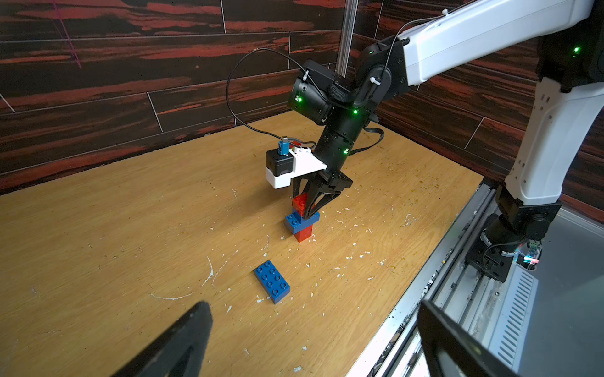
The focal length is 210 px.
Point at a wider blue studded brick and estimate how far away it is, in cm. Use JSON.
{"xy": [267, 274], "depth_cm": 36.8}
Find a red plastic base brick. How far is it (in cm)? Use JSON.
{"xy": [305, 233], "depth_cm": 43.8}
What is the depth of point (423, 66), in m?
0.273
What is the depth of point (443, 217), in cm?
53.7
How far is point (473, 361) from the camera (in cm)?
6.2
